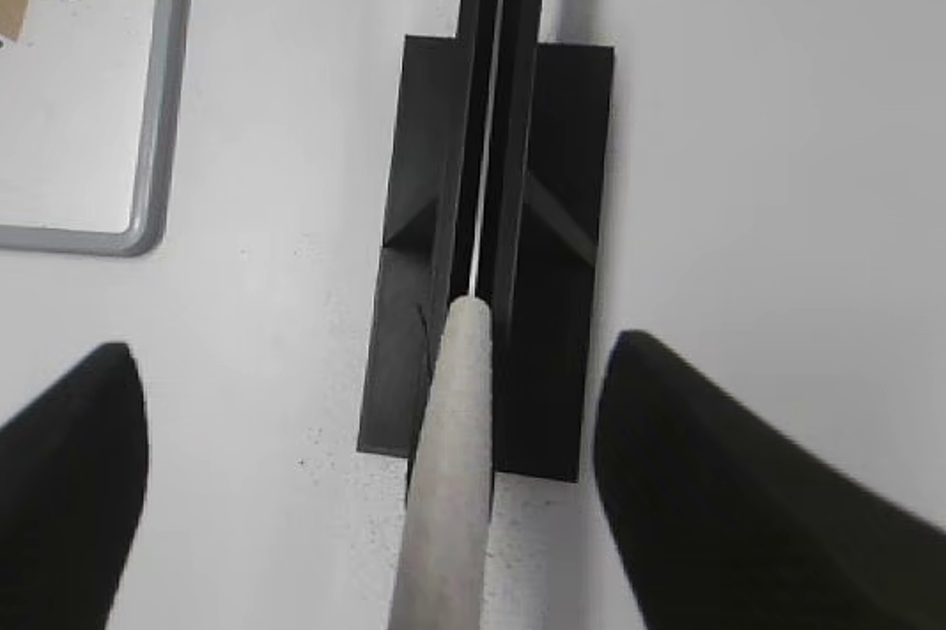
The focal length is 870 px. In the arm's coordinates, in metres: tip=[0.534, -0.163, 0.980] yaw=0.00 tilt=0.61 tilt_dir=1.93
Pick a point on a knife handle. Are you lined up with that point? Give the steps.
Knife handle: pixel (459, 489)
Going straight down, the gripper lands at: (441, 390)
Error right in the image ≈ 0.004 m
Error up in the image ≈ -0.020 m
Image right, in the arm's axes = (cos(yaw), sin(yaw)) = (cos(0.00), sin(0.00)) = (1.000, 0.000)
Image up, in the arm's axes = (-sin(yaw), cos(yaw)) = (0.000, 1.000)
Move = error right * image right + error up * image up = 0.004 * (1.000, 0.000) + (-0.020) * (0.000, 1.000) = (0.004, -0.020) m
New position = tip + move = (0.534, -0.163) + (0.004, -0.020) = (0.538, -0.183) m
Distance to move = sqrt(0.004^2 + (-0.020)^2) = 0.02040 m
Lined up (within 0.02 m)? 0.02040 >= 0.02, so no
